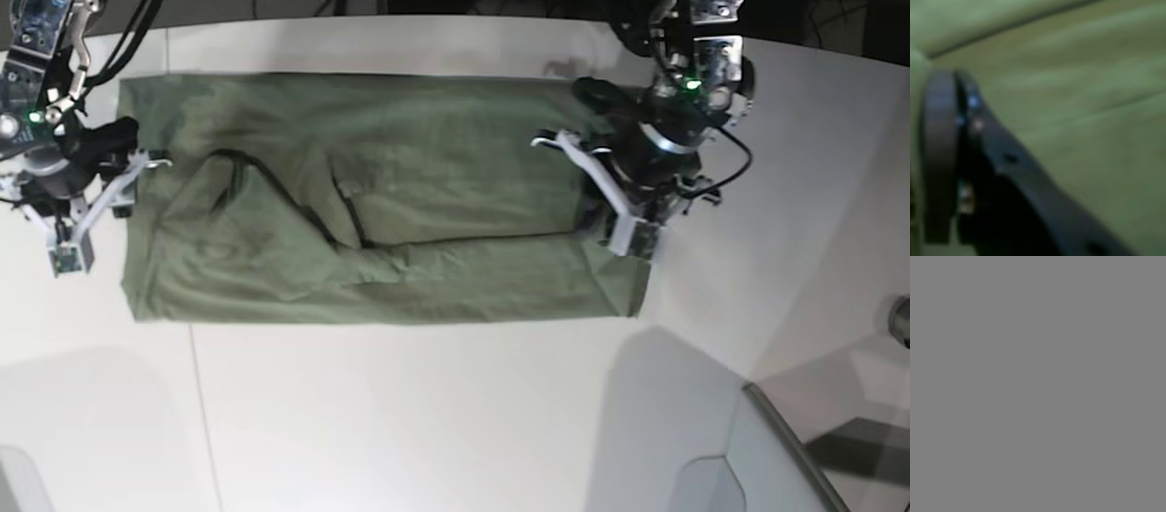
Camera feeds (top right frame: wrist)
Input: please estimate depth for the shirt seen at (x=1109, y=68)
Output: 17.6 centimeters
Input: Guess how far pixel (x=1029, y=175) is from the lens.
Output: 8.3 centimeters
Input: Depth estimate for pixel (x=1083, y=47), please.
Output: 17.5 centimeters
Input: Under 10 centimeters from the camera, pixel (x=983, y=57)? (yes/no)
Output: No
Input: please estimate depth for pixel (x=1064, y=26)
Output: 17.4 centimeters
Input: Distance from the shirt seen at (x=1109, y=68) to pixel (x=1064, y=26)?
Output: 2.4 centimeters
